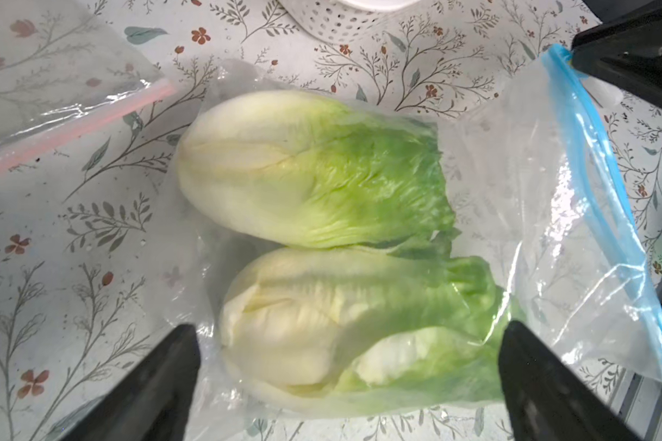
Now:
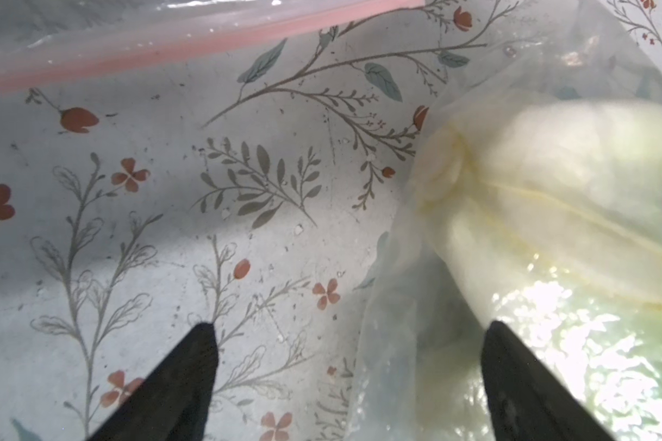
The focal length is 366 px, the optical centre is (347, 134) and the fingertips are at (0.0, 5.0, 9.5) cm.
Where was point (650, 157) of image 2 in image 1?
[268, 114]
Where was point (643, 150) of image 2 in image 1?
[270, 112]
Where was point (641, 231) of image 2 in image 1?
[259, 142]
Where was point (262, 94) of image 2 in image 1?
[100, 172]
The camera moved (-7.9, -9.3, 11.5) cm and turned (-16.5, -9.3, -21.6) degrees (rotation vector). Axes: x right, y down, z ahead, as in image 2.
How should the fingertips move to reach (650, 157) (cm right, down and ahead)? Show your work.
In image 1: (268, 114)
Lens distortion: small
With the camera's turn undone = (268, 114) rotated by (16.5, 9.3, 21.6) degrees = (358, -11)
Parallax in x = 358 - 650 = -292 px
Pixels from centre = 358 - 347 = 11 px
Depth = (focal length · move right - pixels from centre · move ahead) / parallax = (366 · (-7.9) - 11 · 11.5) / (-292) = (-2891.4 - 126.5) / (-292) = -3017.9 / (-292) = 10.3 cm
Right of the camera = (x - centre x) · depth / focal length = (650 - 347) · 10.3 / 366 = 8.5 cm
Down from the camera = (y - centre y) · depth / focal length = (157 - 134) · 10.3 / 366 = 0.6 cm
Offset = (right, down, depth) - fingertips = (8.5, 0.6, 10.3) - (0.0, 5.0, 9.5) = (8.5, -4.4, 0.8) cm
Is that point where the fingertips would close? no
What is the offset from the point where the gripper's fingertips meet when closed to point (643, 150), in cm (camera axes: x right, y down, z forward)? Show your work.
In image 1: (270, 112)
Lens distortion: small
With the camera's turn undone = (270, 112) rotated by (16.5, 9.3, 21.6) degrees = (361, -13)
Parallax in x = 361 - 643 = -282 px
Pixels from centre = 361 - 347 = 14 px
Depth = (focal length · move right - pixels from centre · move ahead) / parallax = (366 · (-7.9) - 14 · 11.5) / (-282) = (-2891.4 - 161) / (-282) = -3052.4 / (-282) = 10.8 cm
Right of the camera = (x - centre x) · depth / focal length = (643 - 347) · 10.8 / 366 = 8.7 cm
Down from the camera = (y - centre y) · depth / focal length = (150 - 134) · 10.8 / 366 = 0.5 cm
Offset = (right, down, depth) - fingertips = (8.7, 0.5, 10.8) - (0.0, 5.0, 9.5) = (8.7, -4.5, 1.3) cm
Is that point where the fingertips would close? no
